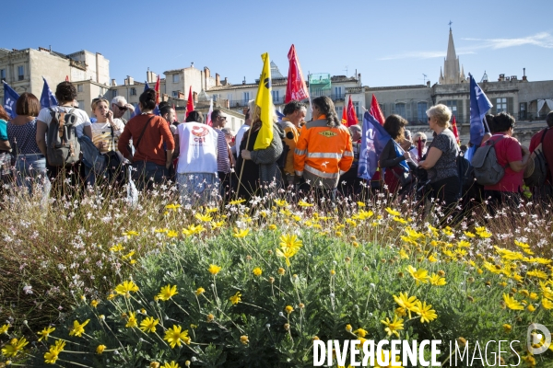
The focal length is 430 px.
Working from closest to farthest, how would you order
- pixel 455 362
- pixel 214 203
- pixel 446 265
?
pixel 455 362, pixel 446 265, pixel 214 203

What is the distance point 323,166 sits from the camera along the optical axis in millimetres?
5621

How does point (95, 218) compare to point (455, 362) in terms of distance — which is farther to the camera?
point (95, 218)

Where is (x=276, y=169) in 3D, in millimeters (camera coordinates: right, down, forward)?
(6, -190, 5746)

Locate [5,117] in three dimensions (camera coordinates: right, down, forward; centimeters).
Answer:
(-364, -90, 580)

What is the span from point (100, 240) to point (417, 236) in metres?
2.51

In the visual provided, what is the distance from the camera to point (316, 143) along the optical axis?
5617 mm

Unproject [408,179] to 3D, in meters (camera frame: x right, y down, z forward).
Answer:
(1.97, -0.06, 6.45)

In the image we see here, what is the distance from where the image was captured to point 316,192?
569 cm

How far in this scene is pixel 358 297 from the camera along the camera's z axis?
224cm

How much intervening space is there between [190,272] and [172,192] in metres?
2.86

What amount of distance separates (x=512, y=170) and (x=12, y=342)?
19.9ft

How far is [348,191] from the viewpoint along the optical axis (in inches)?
269

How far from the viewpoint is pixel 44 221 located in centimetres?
367

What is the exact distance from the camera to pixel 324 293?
7.80 feet

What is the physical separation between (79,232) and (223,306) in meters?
1.70

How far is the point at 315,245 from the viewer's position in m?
2.79

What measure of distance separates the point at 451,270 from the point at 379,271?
0.48 m

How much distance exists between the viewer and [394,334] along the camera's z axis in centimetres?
204

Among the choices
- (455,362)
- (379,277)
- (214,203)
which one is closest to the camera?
(455,362)

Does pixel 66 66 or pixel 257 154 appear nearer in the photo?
pixel 257 154

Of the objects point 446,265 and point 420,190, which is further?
point 420,190

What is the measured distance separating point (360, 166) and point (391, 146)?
0.60 m
